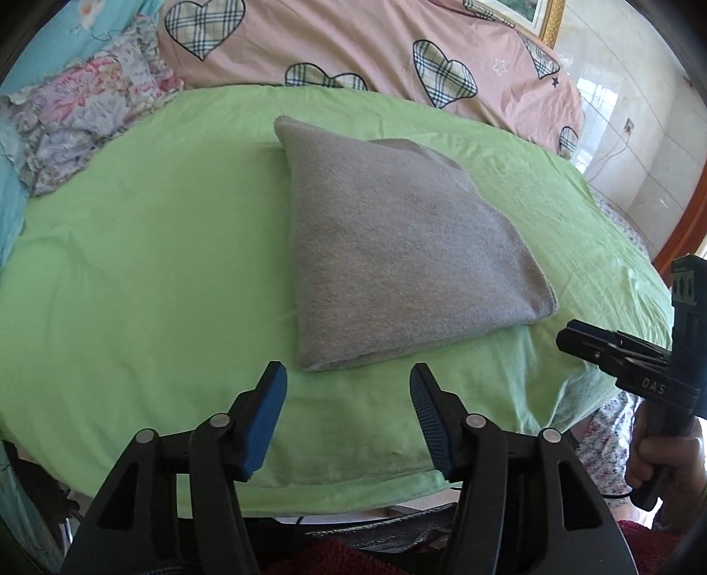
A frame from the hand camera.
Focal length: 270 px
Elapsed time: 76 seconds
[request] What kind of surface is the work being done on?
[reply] The work is being done on a bed covered with a green sheet.
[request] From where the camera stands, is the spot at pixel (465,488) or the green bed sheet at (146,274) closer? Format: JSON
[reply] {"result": "spot at pixel (465,488)"}
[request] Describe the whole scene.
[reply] A grey piece of fabric, partly folded, lies on a bed with a green sheet, and pink bedding with checked hearts is at the back. Two black gripper jaws are in the foreground, and a hand at the right holds another black gripper marked DAS. Floral fabric is bunched at the upper left, and shiny pale tiles cover the wall at the upper right.
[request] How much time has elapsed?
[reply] 76 seconds have elapsed.
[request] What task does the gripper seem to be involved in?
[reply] It seems to be handling or folding a piece of grey cloth.
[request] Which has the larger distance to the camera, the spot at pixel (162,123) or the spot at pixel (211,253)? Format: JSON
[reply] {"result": "spot at pixel (162,123)"}
